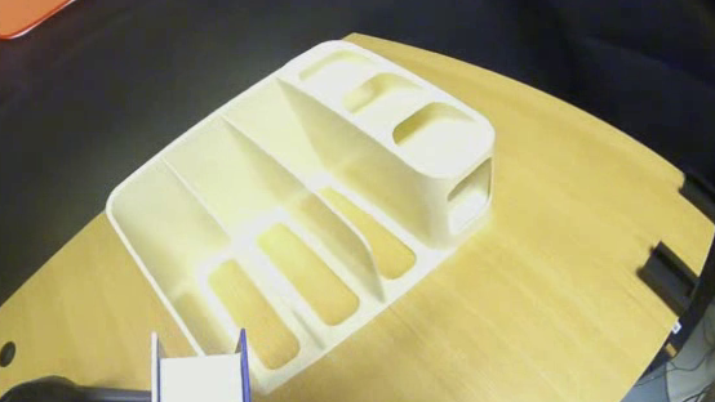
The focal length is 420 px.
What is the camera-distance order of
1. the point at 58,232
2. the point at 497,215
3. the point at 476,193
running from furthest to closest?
1. the point at 58,232
2. the point at 497,215
3. the point at 476,193

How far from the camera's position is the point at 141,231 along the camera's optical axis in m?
0.403

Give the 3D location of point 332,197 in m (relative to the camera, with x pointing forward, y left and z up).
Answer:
(0.537, 0.032, 0.004)

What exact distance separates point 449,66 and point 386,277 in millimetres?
436

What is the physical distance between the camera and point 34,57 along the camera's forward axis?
43.1 cm

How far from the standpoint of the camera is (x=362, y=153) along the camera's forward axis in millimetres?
441

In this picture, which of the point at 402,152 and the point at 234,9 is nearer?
the point at 402,152

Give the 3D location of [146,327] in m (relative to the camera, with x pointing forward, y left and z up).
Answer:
(0.478, 0.277, -0.190)

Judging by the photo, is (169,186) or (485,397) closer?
(485,397)

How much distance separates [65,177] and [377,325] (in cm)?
55.5

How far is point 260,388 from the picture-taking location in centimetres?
39.5

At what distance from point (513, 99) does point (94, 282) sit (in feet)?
2.404

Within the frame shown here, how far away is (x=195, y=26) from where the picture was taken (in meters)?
0.600

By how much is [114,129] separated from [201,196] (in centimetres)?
28.8

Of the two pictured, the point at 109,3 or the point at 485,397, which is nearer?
the point at 485,397

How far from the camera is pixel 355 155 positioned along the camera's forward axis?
1.500 feet

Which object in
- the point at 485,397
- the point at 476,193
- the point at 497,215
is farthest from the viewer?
the point at 497,215

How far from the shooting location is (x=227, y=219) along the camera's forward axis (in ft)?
1.609

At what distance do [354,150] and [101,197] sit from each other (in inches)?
19.17

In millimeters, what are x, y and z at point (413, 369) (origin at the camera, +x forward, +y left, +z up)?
(380, -65, -177)

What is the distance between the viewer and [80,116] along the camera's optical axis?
21.08 inches

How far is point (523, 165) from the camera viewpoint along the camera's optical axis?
0.505 meters

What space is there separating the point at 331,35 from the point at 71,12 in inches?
19.37
